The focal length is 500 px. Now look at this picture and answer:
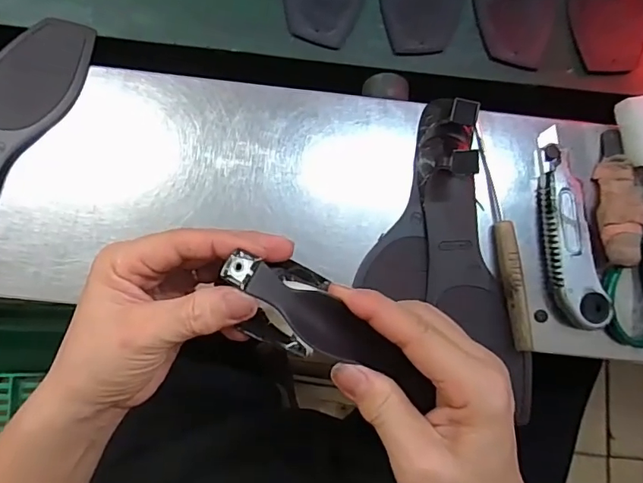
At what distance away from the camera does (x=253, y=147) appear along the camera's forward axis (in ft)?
1.344

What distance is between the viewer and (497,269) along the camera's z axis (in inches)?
16.26

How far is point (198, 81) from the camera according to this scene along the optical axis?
41.9 cm

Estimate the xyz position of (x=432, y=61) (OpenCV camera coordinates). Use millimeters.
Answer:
(101, -167, 452)

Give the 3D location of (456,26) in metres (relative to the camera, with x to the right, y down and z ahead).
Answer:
(0.126, -0.201, 0.457)

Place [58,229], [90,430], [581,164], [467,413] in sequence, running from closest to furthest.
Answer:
[467,413] < [90,430] < [58,229] < [581,164]

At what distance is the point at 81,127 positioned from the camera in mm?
399

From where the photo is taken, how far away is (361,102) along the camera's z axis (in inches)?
16.86

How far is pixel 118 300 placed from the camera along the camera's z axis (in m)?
0.257

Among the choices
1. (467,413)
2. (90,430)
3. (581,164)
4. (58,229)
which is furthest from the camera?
(581,164)

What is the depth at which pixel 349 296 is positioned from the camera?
25.6 centimetres

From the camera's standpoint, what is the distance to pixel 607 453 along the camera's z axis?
50.22 inches

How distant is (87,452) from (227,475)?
13.6 centimetres

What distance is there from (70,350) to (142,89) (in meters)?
0.242

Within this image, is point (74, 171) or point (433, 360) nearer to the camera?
point (433, 360)

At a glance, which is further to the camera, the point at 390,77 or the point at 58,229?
the point at 390,77

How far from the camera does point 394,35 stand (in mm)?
449

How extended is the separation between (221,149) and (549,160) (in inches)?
10.77

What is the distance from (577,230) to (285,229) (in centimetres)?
23.1

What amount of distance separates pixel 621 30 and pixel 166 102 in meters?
0.428

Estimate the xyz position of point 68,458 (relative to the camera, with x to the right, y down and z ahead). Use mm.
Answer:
(-138, 117, 277)

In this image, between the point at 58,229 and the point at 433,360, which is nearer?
the point at 433,360

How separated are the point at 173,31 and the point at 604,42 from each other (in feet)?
1.310
